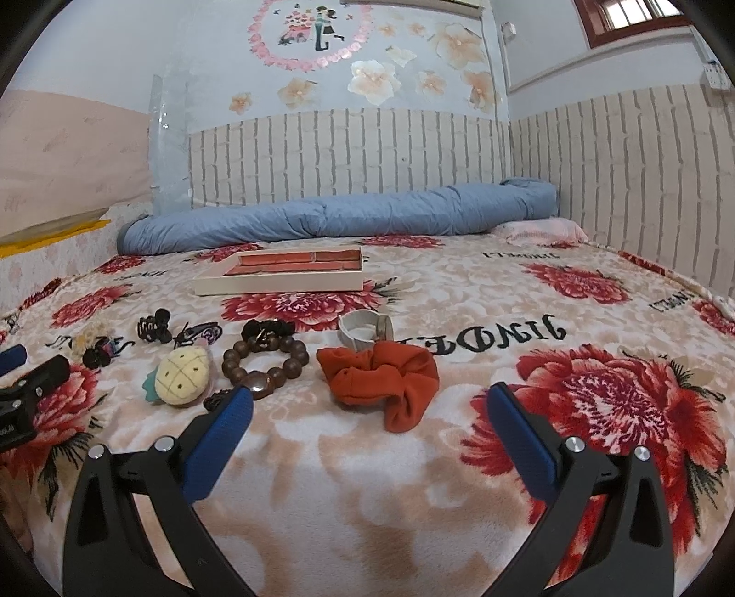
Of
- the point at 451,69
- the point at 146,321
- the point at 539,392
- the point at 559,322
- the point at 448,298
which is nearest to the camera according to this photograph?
the point at 539,392

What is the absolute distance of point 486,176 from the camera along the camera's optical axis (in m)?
1.399

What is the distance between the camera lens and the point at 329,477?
0.472 ft

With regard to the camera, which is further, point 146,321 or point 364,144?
point 364,144

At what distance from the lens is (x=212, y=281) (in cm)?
47.0

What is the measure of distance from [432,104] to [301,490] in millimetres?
1653

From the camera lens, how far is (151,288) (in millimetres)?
535

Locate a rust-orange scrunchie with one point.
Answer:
[384, 379]

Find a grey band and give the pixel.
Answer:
(365,327)

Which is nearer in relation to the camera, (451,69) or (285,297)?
(285,297)

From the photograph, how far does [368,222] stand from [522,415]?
989mm

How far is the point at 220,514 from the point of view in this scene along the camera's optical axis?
0.108 metres

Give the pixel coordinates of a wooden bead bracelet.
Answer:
[264, 363]

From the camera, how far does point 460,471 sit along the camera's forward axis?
0.145 metres

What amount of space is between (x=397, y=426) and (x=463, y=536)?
0.303ft

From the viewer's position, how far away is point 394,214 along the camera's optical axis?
1015mm

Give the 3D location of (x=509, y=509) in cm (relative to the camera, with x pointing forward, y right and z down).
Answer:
(11.1, 7.9, 11.7)

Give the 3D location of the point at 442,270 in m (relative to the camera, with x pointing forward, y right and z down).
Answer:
(0.580, 0.155, -0.066)

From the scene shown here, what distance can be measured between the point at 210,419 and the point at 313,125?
151.5cm

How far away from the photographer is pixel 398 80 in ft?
3.838
